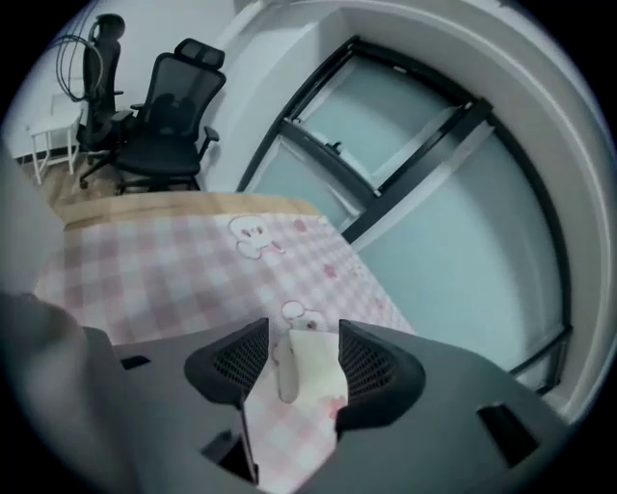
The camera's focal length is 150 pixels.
pixel column 222, row 134 depth beyond pixel column 416, row 140 (inches) = 7.2
pixel column 173, row 251 range from camera (inches) = 4.9
closer one (pixel column 213, row 157, pixel column 411, row 329) = pixel column 411, row 329
pixel column 401, row 253 camera range (inches) = 28.8
pixel column 436, row 243 depth estimate (inches) = 24.6
point-to-point distance pixel column 222, row 134–pixel column 411, row 329 (inches) = 55.0
line length pixel column 173, row 251 to pixel column 213, row 157 (inches) = 42.9
